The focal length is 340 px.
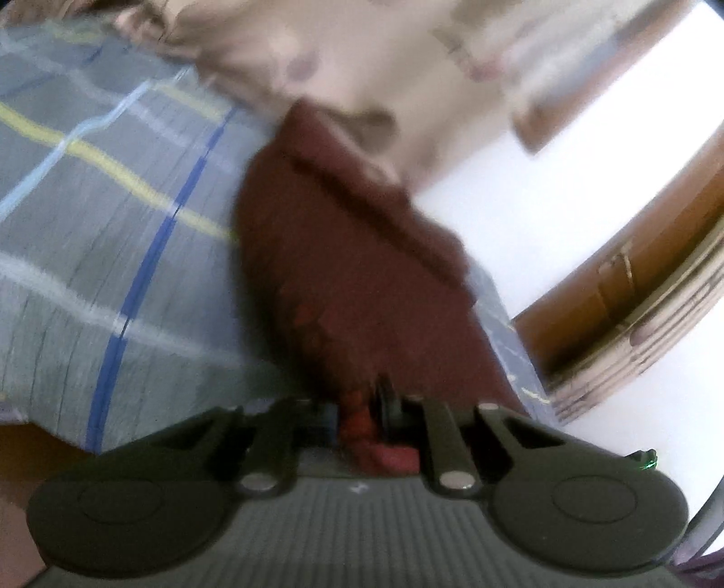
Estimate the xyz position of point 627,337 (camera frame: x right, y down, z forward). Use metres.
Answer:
(1.150, 0.151, 1.109)

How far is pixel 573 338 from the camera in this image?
127.6 cm

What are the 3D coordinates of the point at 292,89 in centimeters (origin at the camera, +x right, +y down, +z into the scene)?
(-11.6, -37.3, 50.3)

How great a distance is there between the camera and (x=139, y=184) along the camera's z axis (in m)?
0.196

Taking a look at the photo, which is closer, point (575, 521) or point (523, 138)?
point (575, 521)

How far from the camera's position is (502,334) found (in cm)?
69.4

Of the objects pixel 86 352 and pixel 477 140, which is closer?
pixel 86 352

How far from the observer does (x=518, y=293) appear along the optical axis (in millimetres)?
1041

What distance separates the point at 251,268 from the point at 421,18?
56.8 centimetres

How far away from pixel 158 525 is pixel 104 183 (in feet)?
0.723

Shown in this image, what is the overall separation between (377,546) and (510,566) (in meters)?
0.022

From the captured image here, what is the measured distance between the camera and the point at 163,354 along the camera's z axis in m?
0.153

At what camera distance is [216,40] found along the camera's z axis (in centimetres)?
37.5

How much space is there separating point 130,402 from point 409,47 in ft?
2.140

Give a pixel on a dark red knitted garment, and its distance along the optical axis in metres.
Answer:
(358, 281), 0.325 metres

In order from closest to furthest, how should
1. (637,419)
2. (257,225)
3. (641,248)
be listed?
(257,225), (641,248), (637,419)

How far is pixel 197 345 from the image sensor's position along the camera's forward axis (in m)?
0.172

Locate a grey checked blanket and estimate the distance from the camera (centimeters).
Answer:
[113, 235], 16.1 centimeters

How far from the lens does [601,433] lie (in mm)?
1328
